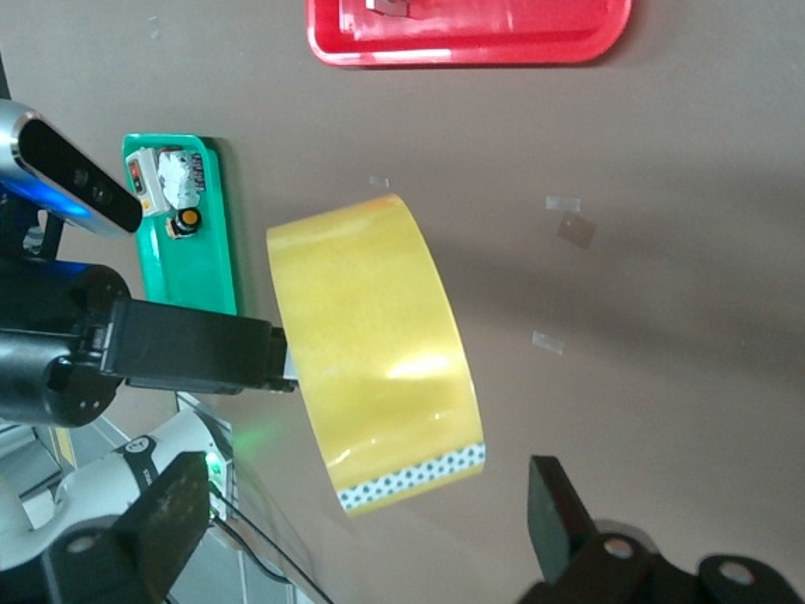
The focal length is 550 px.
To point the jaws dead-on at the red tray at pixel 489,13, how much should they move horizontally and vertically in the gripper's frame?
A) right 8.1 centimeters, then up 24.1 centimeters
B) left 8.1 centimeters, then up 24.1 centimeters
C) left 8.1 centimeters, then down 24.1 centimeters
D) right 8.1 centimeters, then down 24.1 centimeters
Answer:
A
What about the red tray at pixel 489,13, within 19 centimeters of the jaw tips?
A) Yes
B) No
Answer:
B
